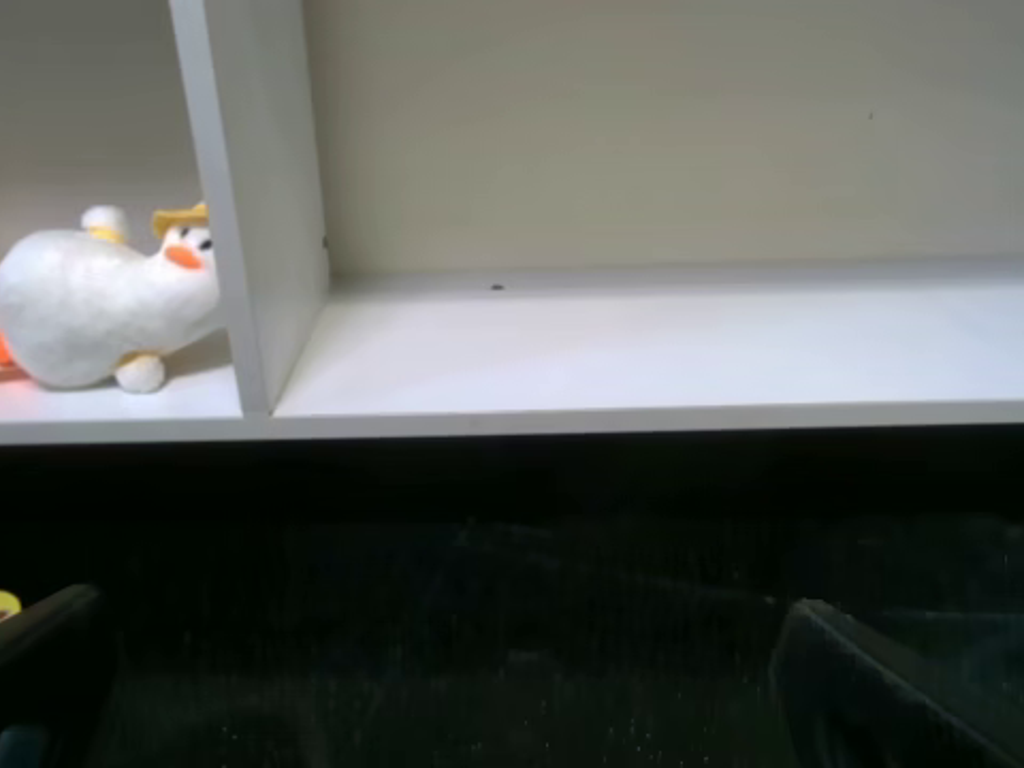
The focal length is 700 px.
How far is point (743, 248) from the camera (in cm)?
48.4
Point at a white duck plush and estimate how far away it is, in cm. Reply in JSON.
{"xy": [99, 306], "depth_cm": 33.1}
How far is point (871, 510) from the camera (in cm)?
38.2
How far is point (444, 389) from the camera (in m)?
0.337
